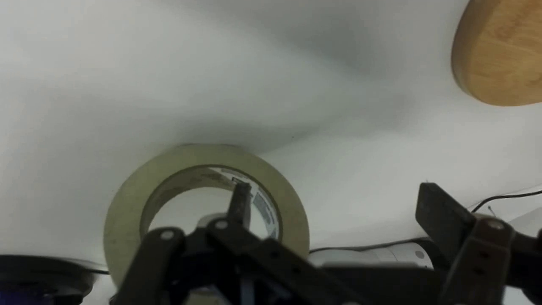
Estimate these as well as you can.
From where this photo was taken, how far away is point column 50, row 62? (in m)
It's roughly 0.148 m from the lens.
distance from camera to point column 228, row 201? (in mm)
That's 290 mm.
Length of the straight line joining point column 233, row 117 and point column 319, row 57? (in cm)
6.6 cm or so.
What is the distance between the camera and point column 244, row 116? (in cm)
Looks like 20.3 cm.
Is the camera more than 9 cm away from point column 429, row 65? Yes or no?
yes
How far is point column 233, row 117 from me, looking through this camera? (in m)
Point column 233, row 117 sits about 0.202 m away.
